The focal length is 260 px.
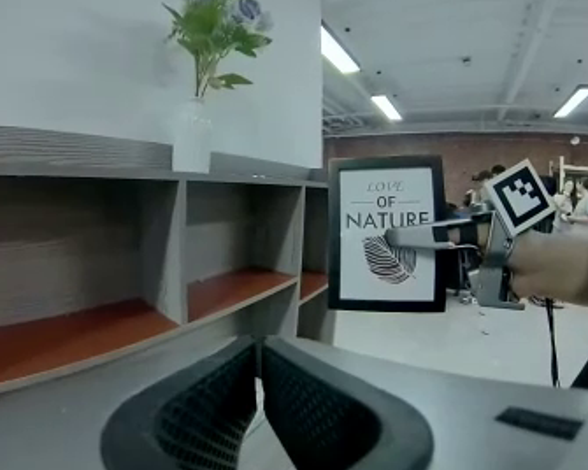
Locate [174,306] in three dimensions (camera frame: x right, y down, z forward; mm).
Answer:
(-174, 109, 365)

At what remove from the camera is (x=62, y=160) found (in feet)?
0.922

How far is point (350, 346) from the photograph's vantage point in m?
2.401

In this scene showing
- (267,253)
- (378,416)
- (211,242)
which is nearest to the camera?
(378,416)

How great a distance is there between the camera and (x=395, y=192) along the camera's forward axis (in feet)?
1.116

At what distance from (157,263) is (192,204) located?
16.2cm

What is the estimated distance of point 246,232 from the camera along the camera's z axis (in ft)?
2.157

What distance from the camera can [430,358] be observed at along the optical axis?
221.4 centimetres

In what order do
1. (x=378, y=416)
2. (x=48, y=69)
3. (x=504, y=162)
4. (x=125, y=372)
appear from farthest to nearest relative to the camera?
(x=504, y=162) > (x=125, y=372) > (x=48, y=69) > (x=378, y=416)

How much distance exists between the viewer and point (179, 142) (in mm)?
405

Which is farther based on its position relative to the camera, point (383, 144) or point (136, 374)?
point (383, 144)

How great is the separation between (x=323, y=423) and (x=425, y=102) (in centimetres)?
605.3

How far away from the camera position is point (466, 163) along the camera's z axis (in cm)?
534.1

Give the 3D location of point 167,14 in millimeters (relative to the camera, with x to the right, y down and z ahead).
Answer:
(-238, -428, 376)

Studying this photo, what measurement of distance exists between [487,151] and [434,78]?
2468 millimetres

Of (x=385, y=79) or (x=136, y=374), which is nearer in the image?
(x=136, y=374)

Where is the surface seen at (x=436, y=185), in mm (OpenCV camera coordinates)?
(189, -63, 329)

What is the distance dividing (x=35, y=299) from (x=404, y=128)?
6.659m

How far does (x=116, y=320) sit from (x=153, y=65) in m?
0.441

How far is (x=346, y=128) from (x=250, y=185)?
593.8cm

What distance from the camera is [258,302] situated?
708 millimetres

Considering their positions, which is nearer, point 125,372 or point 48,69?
point 48,69

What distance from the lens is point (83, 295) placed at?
33.8cm
